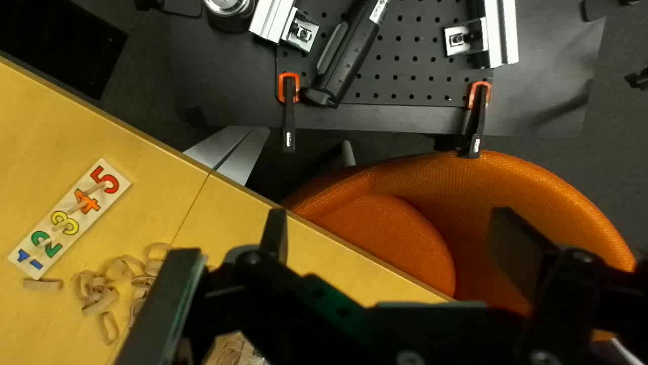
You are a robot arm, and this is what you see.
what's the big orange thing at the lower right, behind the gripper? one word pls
Chair

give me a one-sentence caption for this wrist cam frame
A top-down view of a workspace with a yellow wooden table, a number board and an orange seat beside a dark perforated work surface.

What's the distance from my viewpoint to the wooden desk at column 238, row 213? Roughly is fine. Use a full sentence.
From where the picture was taken, the wooden desk at column 238, row 213 is about 565 millimeters away.

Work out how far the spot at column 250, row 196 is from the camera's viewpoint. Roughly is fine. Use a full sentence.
Seen from the camera, the spot at column 250, row 196 lies at a depth of 559 millimeters.

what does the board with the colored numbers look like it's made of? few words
Light-colored wood

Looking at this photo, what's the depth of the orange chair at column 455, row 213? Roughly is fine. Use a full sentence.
From the viewpoint of this photo, the orange chair at column 455, row 213 is 735 millimeters away.

